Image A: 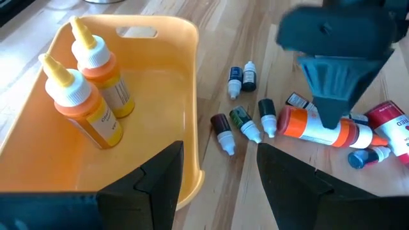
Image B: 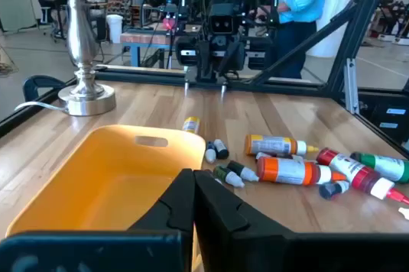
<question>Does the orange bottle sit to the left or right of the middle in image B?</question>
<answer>Right</answer>
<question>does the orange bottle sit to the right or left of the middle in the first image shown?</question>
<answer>Left</answer>
